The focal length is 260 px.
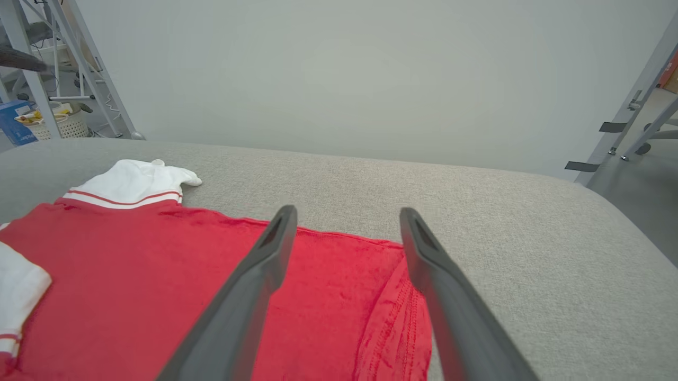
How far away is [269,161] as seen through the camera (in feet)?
1.338

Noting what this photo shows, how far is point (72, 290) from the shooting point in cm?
21.8

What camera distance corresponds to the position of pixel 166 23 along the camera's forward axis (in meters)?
0.556

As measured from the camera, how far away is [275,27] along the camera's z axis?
0.515 meters

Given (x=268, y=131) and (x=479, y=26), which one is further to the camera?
(x=268, y=131)

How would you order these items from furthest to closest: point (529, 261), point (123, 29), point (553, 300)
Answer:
1. point (123, 29)
2. point (529, 261)
3. point (553, 300)

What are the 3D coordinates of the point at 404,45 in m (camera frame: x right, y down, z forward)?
(0.129, -0.274, 0.487)

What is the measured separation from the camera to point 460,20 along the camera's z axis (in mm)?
443

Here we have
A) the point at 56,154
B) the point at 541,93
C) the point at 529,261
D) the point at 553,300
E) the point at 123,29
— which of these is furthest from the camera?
the point at 123,29

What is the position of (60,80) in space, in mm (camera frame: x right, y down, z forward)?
(-2350, -933, 2080)

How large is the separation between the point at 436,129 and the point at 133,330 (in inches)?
23.16

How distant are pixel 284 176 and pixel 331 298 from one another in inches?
7.88

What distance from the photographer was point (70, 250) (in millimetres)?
252

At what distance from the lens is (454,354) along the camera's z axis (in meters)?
0.060

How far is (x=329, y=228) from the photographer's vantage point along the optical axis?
0.277m

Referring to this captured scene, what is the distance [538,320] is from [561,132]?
49.3cm

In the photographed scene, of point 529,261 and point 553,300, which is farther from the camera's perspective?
point 529,261

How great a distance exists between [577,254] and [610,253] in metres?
0.044

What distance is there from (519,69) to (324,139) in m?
0.425

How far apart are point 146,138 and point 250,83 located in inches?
17.50

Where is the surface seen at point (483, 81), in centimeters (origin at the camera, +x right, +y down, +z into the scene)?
(28.4, -21.1, 49.4)

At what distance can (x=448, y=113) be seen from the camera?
54.7 centimetres

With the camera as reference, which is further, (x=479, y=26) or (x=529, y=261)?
(x=479, y=26)
